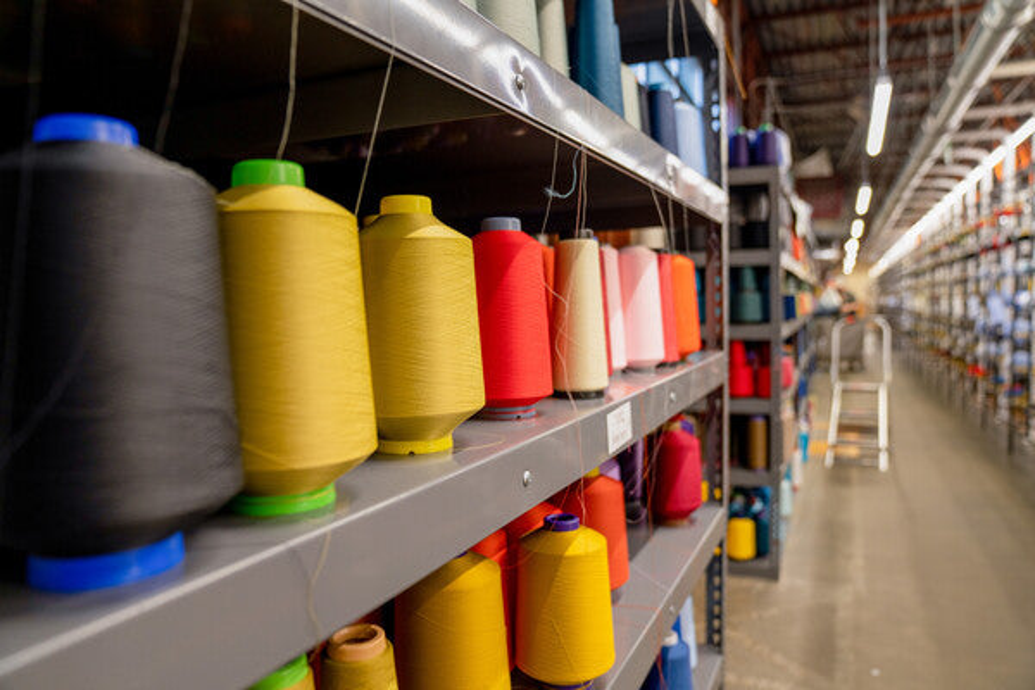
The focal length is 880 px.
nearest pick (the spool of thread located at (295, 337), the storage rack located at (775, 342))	The spool of thread
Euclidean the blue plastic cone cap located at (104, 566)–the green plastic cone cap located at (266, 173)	32.3 centimeters
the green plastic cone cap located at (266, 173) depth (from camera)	71.5 centimeters
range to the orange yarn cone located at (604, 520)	154.0 centimeters
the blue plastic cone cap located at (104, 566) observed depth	59.2 centimeters
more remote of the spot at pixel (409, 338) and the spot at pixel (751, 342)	The spot at pixel (751, 342)
